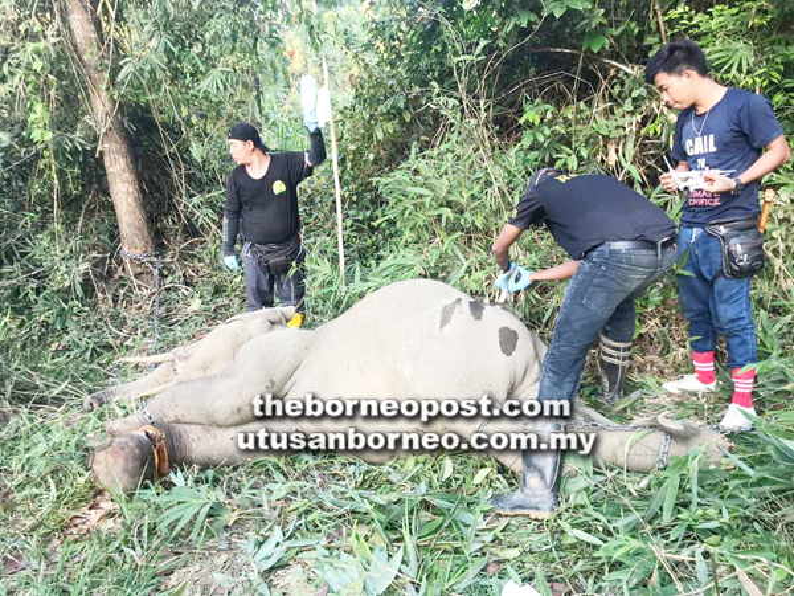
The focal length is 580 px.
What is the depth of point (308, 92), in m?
3.461
